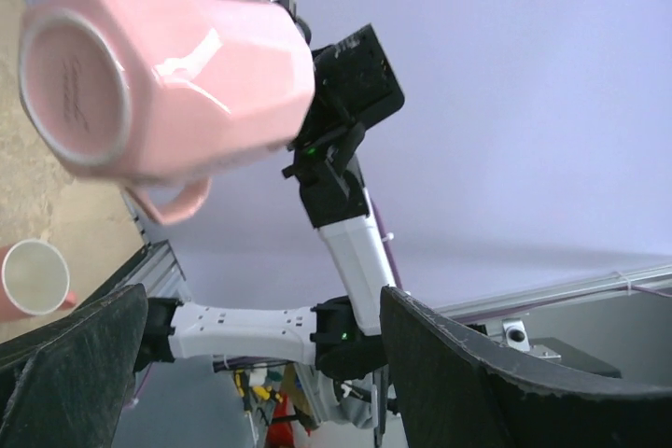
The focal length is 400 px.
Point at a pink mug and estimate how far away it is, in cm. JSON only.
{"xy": [167, 83], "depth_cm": 11.9}
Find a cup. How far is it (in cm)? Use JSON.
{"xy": [16, 273], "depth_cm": 46.0}
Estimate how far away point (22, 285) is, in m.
0.461
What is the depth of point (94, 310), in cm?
11.2
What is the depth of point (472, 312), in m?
0.760
